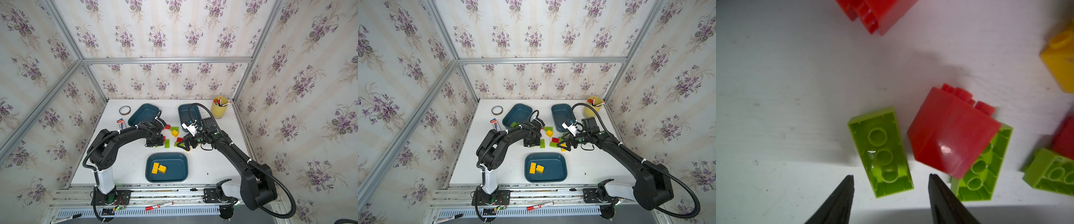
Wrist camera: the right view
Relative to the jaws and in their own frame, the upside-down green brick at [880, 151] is 0.8cm to the left, 2.2cm up and 0.8cm forward.
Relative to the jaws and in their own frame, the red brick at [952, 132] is 3.2cm to the right, 4.9cm up and 0.7cm back.
